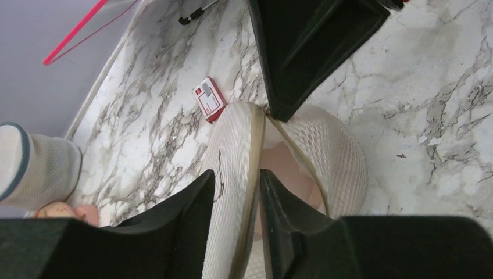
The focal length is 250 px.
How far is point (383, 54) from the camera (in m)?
0.295
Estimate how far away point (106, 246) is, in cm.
3.8
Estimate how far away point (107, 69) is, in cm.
60.0
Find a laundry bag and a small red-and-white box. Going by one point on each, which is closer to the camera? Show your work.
Laundry bag: at (40, 158), depth: about 45.9 cm
Small red-and-white box: at (211, 101), depth: about 38.5 cm
Depths: 38.5 < 45.9
Closer: small red-and-white box
